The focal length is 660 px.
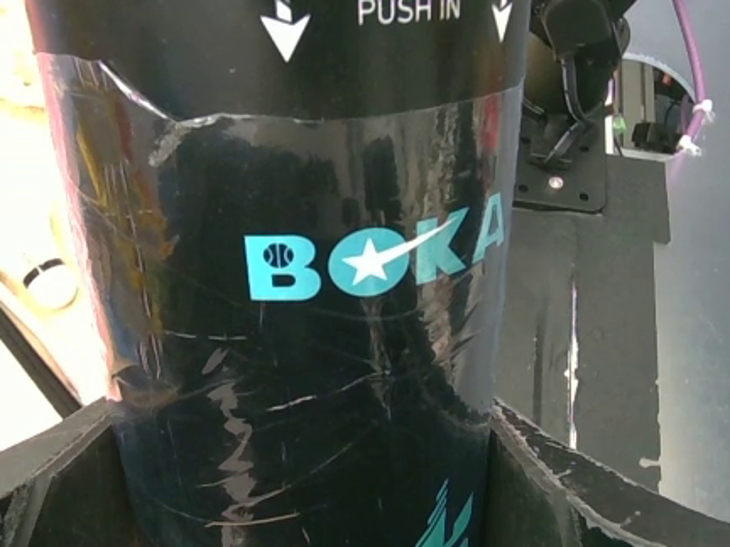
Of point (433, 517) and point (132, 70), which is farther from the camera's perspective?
point (433, 517)

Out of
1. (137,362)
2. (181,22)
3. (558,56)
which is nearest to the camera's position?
(181,22)

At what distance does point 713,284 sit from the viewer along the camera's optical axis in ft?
1.371

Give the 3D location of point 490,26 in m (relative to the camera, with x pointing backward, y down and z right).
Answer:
(-0.075, -0.028, 0.014)

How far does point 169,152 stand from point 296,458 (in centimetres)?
4.1

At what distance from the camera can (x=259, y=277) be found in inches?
2.94

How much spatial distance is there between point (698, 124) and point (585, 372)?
21.5 cm

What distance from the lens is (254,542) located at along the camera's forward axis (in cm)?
9.0

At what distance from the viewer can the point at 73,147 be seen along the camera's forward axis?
7.8 centimetres

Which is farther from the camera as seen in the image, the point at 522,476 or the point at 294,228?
the point at 522,476

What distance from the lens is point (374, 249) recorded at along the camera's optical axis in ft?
0.247

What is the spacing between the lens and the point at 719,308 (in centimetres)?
41.0

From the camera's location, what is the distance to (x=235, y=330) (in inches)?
3.05

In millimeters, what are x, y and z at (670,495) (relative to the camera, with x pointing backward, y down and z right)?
(-358, 121, 166)

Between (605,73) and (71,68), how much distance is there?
39.5 cm

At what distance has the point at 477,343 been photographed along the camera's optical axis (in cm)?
9.2

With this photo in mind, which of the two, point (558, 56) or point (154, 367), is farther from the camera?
point (558, 56)

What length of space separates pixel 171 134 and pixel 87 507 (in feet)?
0.196

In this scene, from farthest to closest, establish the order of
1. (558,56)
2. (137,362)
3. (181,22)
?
1. (558,56)
2. (137,362)
3. (181,22)

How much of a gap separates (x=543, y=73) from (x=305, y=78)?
1.334 feet

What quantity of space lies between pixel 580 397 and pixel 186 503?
1.083 feet

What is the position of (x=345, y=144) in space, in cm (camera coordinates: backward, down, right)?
(-7.0, -1.4, -0.2)

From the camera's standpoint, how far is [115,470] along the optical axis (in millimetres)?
107
